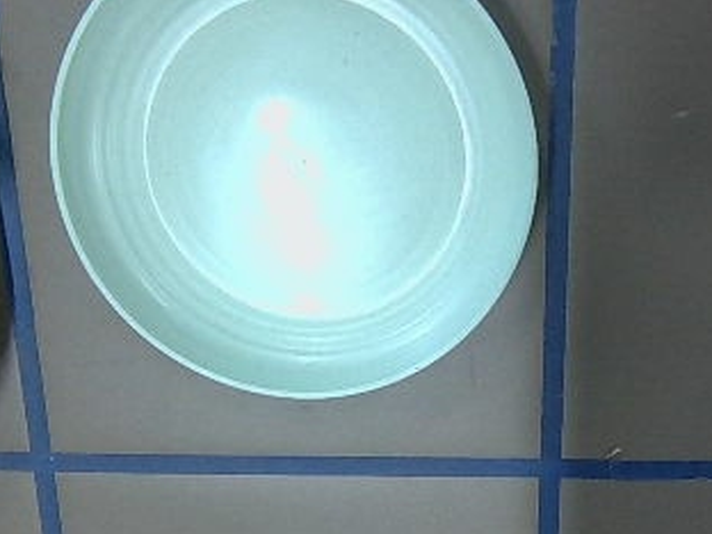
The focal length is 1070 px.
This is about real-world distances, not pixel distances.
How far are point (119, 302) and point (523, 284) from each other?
0.172 m

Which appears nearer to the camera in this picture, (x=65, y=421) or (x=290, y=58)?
(x=290, y=58)

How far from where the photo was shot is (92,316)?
0.501m

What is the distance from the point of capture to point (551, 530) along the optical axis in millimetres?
496

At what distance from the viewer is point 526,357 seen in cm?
47.7

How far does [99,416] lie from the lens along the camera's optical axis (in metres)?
0.513

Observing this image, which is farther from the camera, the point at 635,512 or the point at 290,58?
the point at 635,512

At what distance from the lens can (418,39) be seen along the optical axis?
0.443 metres

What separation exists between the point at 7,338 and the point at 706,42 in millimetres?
334

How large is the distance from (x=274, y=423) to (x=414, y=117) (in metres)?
0.156

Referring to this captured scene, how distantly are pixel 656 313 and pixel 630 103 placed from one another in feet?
0.304

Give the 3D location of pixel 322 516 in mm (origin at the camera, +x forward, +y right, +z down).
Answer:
(510, -16, 119)

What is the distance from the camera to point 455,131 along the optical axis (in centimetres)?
45.0

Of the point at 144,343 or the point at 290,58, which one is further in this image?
the point at 144,343

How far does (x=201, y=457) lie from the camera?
0.511 meters

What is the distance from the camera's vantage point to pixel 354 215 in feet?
1.531

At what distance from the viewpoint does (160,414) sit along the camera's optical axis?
50.9 centimetres

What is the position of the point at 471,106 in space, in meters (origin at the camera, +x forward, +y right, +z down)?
(0.443, 0.047, -0.066)

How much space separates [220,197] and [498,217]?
0.120 meters

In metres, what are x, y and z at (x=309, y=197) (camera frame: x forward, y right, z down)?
(0.468, -0.019, -0.029)

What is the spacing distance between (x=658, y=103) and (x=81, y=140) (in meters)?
0.239
